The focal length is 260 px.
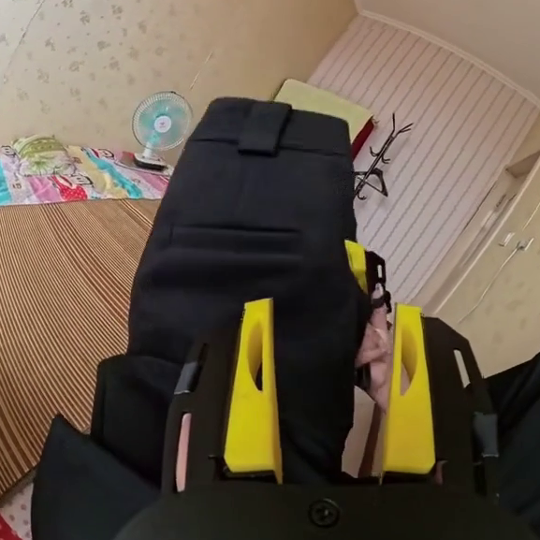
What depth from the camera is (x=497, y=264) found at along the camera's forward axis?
1401mm

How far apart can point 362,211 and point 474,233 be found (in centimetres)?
151.3

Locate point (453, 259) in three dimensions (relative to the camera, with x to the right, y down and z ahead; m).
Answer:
(2.349, -0.203, 2.868)

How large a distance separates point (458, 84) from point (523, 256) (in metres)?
3.037

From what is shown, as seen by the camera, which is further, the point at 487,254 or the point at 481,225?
the point at 481,225

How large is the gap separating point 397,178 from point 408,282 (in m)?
1.439

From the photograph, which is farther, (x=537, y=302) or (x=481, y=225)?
(x=481, y=225)

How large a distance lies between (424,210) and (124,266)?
341.2 centimetres

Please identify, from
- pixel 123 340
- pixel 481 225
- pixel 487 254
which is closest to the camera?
pixel 123 340

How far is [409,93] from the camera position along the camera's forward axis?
2.825 m

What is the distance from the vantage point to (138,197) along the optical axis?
1462 millimetres

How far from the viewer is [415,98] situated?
2.804 m

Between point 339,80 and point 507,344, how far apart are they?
3.827 metres

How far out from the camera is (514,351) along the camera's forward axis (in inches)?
29.76

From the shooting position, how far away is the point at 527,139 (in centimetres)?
206.6

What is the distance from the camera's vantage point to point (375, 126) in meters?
3.087

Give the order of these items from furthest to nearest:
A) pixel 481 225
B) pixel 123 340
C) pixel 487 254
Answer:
1. pixel 481 225
2. pixel 487 254
3. pixel 123 340

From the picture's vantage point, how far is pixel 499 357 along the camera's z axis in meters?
0.840

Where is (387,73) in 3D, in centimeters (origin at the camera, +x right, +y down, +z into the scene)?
(140.4, -280.4, 288.3)

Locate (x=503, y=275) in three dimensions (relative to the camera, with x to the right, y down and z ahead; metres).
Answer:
(1.463, -0.015, 1.230)

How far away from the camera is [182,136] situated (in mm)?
2056

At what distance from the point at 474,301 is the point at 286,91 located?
10.853ft

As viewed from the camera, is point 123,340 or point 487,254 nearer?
point 123,340
